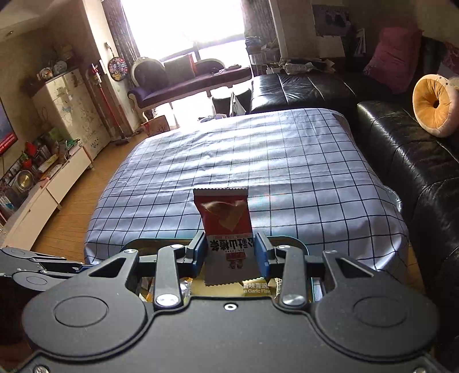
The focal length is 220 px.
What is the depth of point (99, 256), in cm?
37.9
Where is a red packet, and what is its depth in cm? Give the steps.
Location: (223, 209)
Endpoints: (220, 189), (232, 282)
Apparent span = sqrt((232 - 220)^2 + (282 - 189)^2) = 94 px
Real span: about 6.4 cm
Distance = focal length * real span / apparent span = 220 * 6.4 / 94 = 15.0 cm
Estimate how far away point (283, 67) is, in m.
1.897
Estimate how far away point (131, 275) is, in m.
0.069
